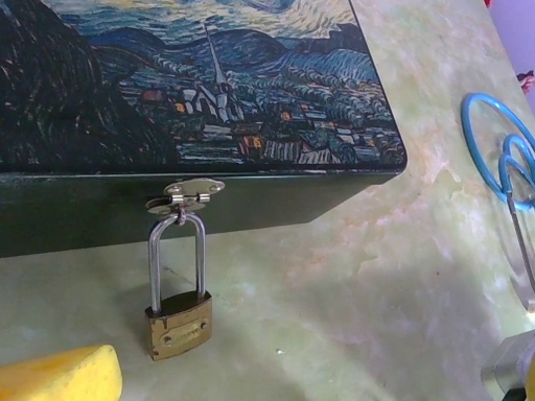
| Up or down in image to aim the jaws at the dark painted box seen at (191,68) | up |
| the padlock seen at (179,323) ahead of fingertips along the approach axis | 6.7 centimetres |
| the padlock seen at (179,323) L-R distance from jaws | 6.5 centimetres left |
| sideways move to the dark painted box seen at (191,68) | 5.2 centimetres left |
| fingertip aim correction toward the clasp seen at (188,192) | 5.0 centimetres left, 0.5 centimetres up |
| the dark painted box seen at (191,68) approach depth from the jaw tips | 9.8 centimetres |
